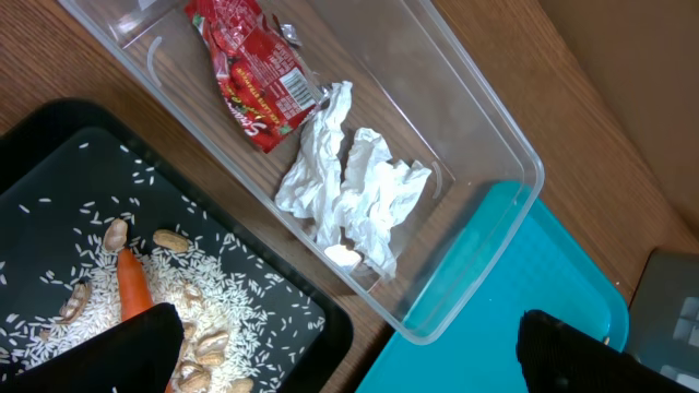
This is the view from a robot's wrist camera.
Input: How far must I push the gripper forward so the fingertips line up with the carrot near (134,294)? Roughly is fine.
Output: 12 centimeters
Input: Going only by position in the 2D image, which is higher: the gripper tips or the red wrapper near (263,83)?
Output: the red wrapper near (263,83)
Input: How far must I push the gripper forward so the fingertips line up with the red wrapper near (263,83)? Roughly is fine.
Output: 22 centimeters
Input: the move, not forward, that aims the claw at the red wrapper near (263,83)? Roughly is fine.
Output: 7 centimeters to the left / 3 centimeters up
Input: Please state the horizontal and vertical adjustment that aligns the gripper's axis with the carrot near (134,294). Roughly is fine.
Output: 15 centimeters to the left / 10 centimeters down
